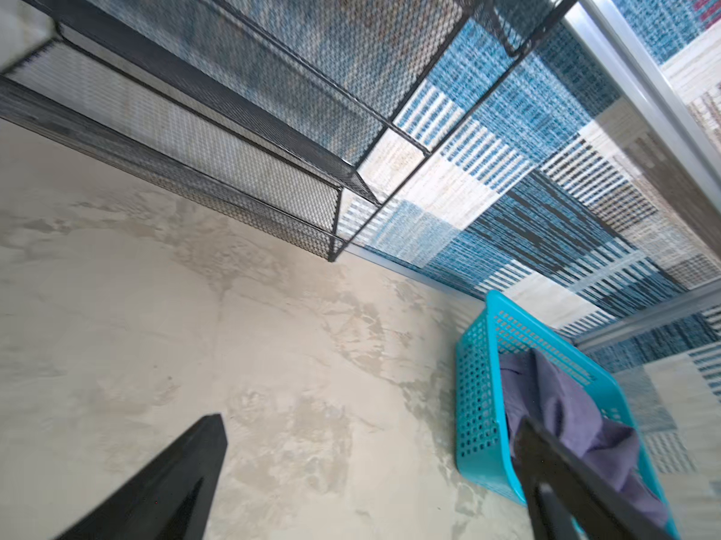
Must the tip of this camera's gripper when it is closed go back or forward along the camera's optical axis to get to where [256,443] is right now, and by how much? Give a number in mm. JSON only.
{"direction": "forward", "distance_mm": 202}

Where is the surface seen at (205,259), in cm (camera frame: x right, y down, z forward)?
(-18.2, -1.2, 36.5)

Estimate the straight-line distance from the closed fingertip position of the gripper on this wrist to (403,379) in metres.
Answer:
0.350

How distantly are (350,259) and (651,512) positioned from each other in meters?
0.506

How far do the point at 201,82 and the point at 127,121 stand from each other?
0.125 meters

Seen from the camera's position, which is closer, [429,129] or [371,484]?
[371,484]

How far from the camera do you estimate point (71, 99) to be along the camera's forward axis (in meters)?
0.344

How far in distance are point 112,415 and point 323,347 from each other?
203 mm

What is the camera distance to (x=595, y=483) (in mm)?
64

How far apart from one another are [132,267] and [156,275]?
0.021 m

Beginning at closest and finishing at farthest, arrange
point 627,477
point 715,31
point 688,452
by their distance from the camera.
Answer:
point 715,31 < point 627,477 < point 688,452

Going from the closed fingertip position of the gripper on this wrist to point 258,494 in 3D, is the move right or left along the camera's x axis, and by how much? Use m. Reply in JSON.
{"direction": "left", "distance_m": 0.093}

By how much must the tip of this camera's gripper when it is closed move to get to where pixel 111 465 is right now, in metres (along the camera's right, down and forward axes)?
(-0.193, 0.092, 0.147)

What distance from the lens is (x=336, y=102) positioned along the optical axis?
1.189ft

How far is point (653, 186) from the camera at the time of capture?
447mm

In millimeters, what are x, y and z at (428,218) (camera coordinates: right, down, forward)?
(116, -82, 506)

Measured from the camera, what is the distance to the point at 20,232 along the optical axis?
0.935 feet

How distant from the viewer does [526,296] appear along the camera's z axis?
2.221 ft

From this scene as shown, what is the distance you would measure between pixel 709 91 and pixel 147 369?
0.668 m

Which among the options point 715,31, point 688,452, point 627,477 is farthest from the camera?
point 688,452

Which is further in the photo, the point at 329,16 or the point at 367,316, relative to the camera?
the point at 367,316

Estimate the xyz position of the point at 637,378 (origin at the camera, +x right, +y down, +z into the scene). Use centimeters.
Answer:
(67.5, 24.5, 71.5)

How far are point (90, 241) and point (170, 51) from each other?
0.679 feet

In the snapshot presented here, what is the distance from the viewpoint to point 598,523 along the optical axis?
0.061 meters

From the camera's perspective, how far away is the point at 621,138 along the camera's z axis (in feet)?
1.281

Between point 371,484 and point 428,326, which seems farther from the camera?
point 428,326

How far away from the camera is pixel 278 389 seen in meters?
0.334
